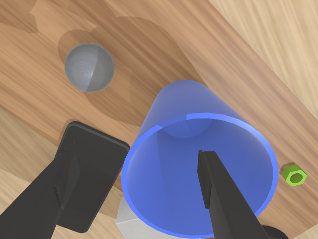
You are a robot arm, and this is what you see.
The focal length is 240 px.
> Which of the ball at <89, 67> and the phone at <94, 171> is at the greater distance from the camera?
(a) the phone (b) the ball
(a) the phone
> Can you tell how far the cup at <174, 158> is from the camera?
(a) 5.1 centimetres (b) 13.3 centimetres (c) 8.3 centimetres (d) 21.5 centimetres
(d) 21.5 centimetres
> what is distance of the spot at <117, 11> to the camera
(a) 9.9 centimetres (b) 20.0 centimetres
(b) 20.0 centimetres
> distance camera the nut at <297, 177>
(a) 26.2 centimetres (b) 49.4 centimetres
(a) 26.2 centimetres
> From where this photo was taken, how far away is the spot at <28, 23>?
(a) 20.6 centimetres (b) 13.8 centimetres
(a) 20.6 centimetres
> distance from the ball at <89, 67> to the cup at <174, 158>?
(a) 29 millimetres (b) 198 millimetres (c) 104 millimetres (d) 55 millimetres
(c) 104 millimetres
